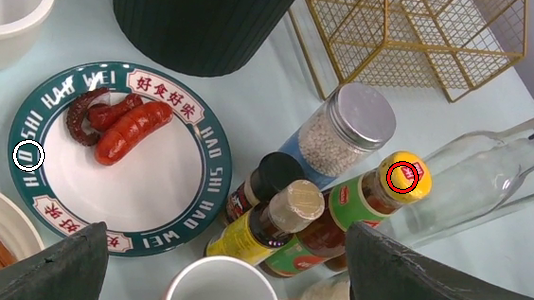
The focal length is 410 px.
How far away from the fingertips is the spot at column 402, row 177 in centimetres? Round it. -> 15cm
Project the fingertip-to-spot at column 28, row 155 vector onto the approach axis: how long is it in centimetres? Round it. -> 16cm
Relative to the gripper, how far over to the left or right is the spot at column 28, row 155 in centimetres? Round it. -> left: 17cm
